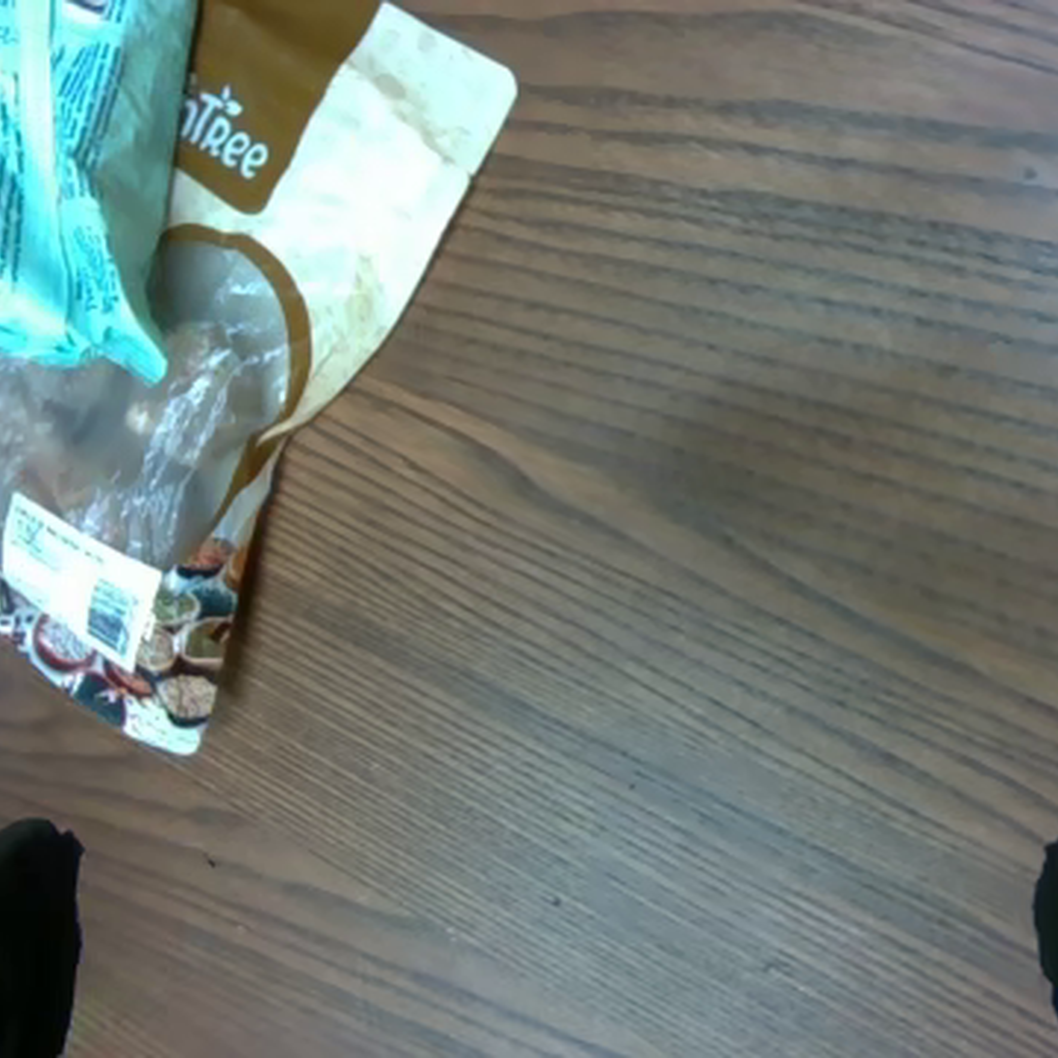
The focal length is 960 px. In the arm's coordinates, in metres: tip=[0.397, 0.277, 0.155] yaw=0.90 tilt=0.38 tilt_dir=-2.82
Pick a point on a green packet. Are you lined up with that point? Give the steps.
Green packet: at (51, 74)
Where the gripper would land: (782, 529)
Error right in the image ≈ -0.185 m
Error up in the image ≈ 0.112 m
Image right, in the arm's axes = (cos(yaw), sin(yaw)) = (cos(0.90), sin(0.90)) = (0.622, 0.783)
Image up, in the arm's axes = (-sin(yaw), cos(yaw)) = (-0.783, 0.622)
Move = error right × image right + error up × image up = -0.185 × (0.622, 0.783) + 0.112 × (-0.783, 0.622) = (-0.203, -0.075) m
New position = tip + move = (0.397, 0.277) + (-0.203, -0.075) = (0.194, 0.202) m
Distance to move = √((-0.203)² + (-0.075)²) = 0.216 m
Lined up (within 0.02 m)? 0.216 ≥ 0.02, so no
